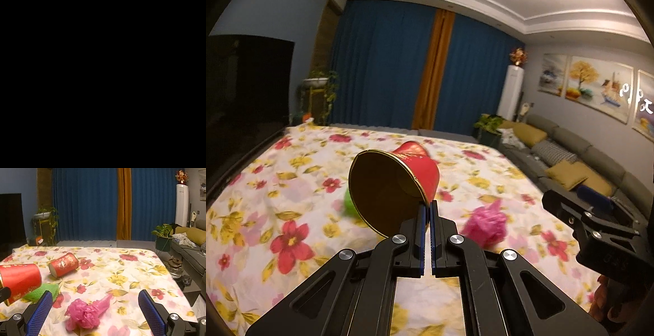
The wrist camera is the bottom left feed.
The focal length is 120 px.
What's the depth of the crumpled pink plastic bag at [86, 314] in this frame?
17.9cm
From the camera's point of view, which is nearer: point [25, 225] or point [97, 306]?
Point [97, 306]
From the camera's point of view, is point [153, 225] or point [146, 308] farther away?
Point [153, 225]
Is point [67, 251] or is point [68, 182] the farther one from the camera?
Point [68, 182]
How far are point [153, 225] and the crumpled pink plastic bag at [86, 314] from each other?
312.1cm
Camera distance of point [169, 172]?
233.1cm
